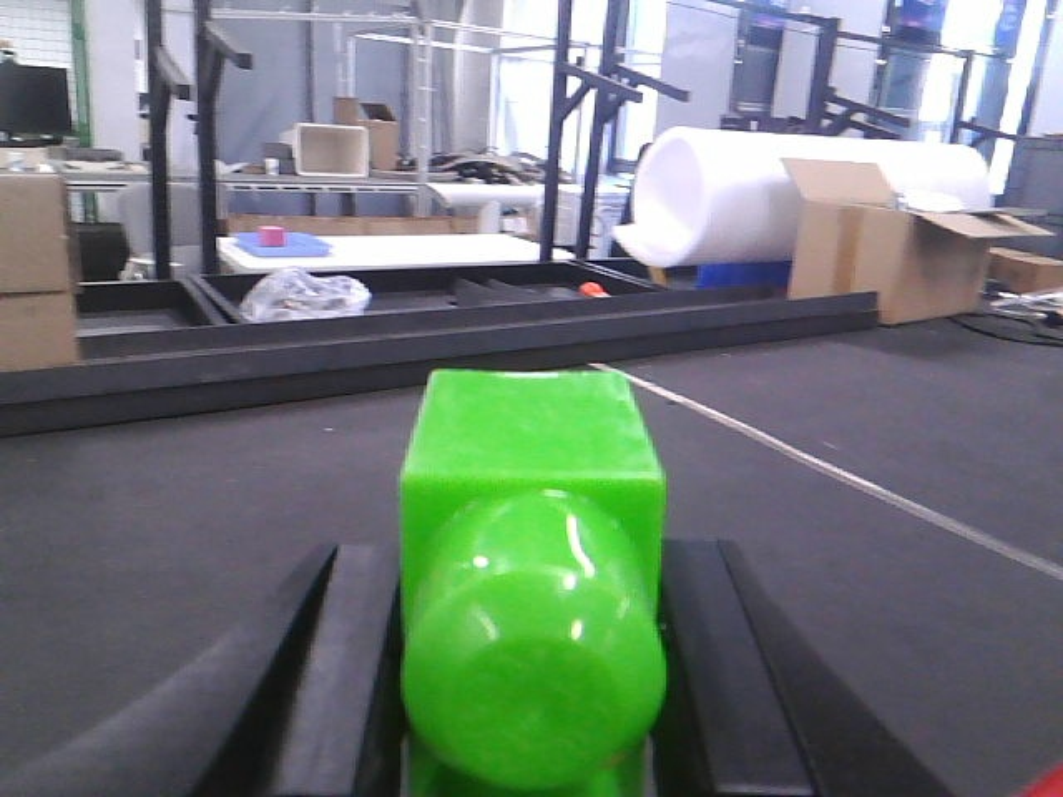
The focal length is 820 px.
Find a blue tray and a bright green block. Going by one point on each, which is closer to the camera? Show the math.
Blue tray: at (304, 244), depth ~ 225.5 cm
Bright green block: at (533, 480), depth ~ 10.5 cm
Comparison: 10.5 < 225.5
Closer to the camera: bright green block
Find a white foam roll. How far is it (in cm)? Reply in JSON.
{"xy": [715, 195], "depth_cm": 175.4}
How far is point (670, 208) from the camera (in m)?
1.902
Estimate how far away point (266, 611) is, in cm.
10.4
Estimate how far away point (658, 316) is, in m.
1.321
